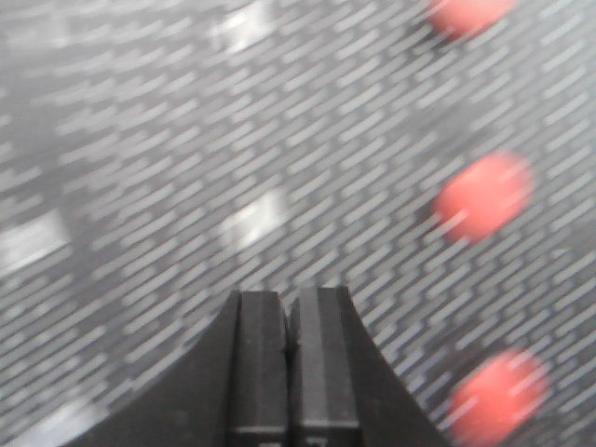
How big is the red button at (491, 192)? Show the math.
Real size ~ 6.2 cm
Edges: (445, 226), (527, 167)
Apparent size = sqrt((527 - 445)**2 + (226 - 167)**2) = 101 px
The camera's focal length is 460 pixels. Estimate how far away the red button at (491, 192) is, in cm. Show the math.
Depth = focal length * real size / apparent size = 460 * 6.2 / 101 = 28.2 cm
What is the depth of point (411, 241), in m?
0.280
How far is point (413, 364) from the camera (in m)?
0.283
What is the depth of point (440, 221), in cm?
28.2
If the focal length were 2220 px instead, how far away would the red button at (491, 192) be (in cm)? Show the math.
Depth = focal length * real size / apparent size = 2220 * 6.2 / 101 = 136.3 cm
